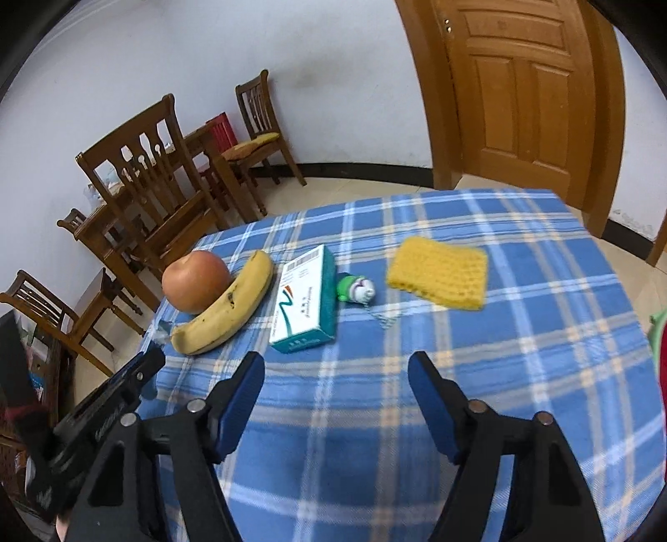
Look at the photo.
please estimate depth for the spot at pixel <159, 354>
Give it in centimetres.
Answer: 17.5 cm
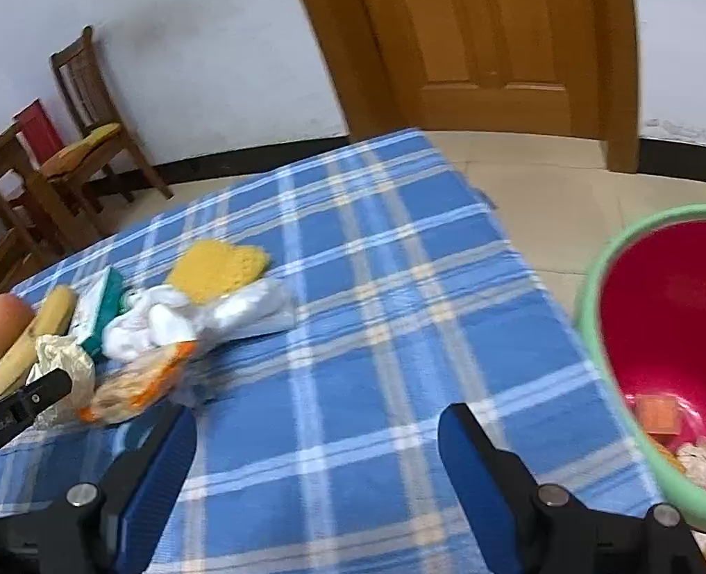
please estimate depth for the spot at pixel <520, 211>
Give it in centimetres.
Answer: 113.5 cm
